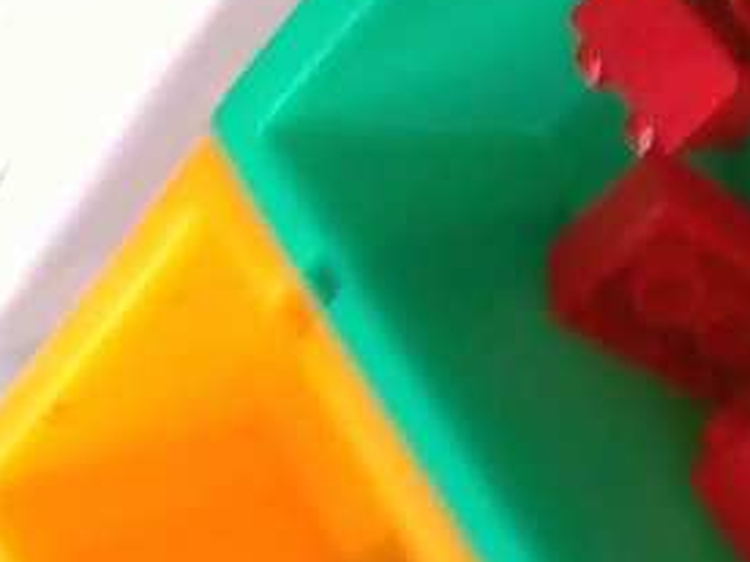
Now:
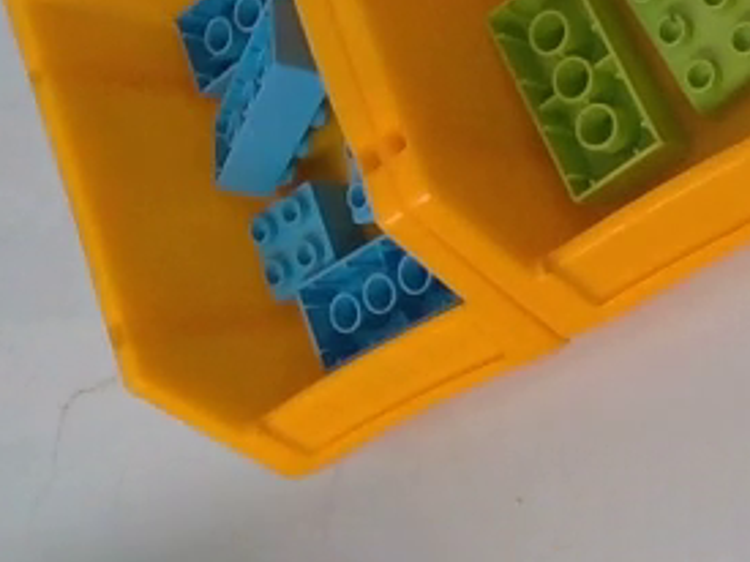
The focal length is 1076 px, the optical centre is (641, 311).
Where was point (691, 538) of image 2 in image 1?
out of view
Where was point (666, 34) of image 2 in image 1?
out of view
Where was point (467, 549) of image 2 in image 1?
out of view
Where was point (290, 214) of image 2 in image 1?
out of view
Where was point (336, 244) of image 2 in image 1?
out of view
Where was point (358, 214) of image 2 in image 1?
out of view
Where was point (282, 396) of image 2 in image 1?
out of view
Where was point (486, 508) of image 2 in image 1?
out of view
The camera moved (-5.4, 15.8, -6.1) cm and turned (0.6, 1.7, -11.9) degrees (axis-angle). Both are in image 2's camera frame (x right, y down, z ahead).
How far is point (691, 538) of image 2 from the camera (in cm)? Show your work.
In image 1: out of view, so can't triangulate
Depth ≈ 32.2 cm
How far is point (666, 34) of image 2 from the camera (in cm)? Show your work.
In image 1: out of view, so can't triangulate
Depth ≈ 30.1 cm
